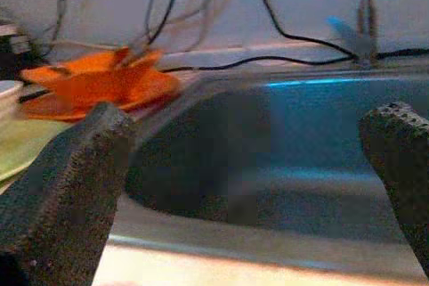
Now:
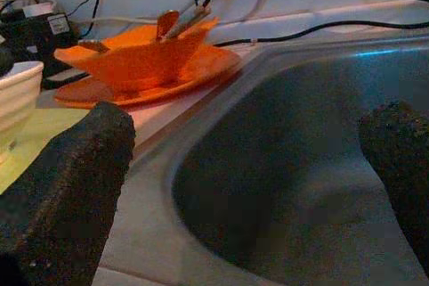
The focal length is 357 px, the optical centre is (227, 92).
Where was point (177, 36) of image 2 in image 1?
[129, 65]
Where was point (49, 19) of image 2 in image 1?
[11, 39]
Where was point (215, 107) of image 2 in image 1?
[156, 121]
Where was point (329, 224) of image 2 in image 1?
[246, 217]
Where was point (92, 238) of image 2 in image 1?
on the gripper
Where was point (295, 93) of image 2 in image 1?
[224, 112]
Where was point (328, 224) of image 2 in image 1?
[245, 217]
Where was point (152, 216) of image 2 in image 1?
hidden
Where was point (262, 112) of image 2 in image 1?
[194, 127]
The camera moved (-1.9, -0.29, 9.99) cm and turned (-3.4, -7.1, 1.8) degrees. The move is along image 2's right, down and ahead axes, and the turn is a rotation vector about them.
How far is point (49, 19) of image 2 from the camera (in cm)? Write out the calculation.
In image 1: (11, 39)
Lens distortion: small
With the camera's turn undone = (11, 39) rotated by (3.4, 7.1, -1.8) degrees = (64, 27)
Shift in x = 64 − 49 = 15 px
Pixels from centre = 64 − 227 = -163 px
Depth = (focal length × move right − pixels from centre × move ahead) ÷ shift = (357 × (-1.9) − (-163) × 9.99) ÷ 15 = (-678.3 − (-1628.37)) ÷ 15 = 950.07 ÷ 15 = 63.3 cm
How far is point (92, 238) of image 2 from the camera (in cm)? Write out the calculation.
In image 1: it moves with the camera, so can't triangulate
Depth by eye ≈ 7.4 cm
